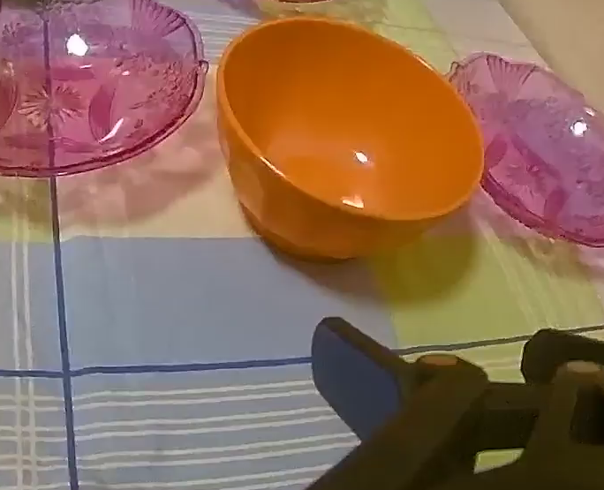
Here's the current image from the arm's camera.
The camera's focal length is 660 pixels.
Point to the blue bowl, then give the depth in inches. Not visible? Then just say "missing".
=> missing
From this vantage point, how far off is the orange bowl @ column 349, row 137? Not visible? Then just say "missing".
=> 16.3 inches
